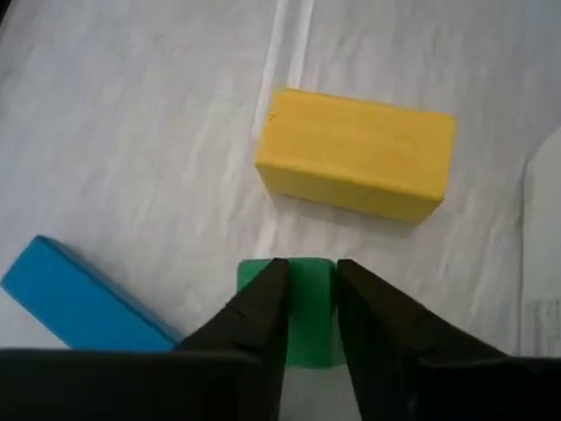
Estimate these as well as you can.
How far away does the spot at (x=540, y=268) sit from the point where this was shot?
Approximately 10.8 cm
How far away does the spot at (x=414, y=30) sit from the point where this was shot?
Approximately 13.6 cm
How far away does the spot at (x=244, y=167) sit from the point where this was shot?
Approximately 13.1 cm
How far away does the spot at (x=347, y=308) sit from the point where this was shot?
Approximately 8.8 cm
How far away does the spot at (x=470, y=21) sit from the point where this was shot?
Approximately 13.5 cm
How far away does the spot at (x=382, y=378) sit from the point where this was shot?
Approximately 6.9 cm
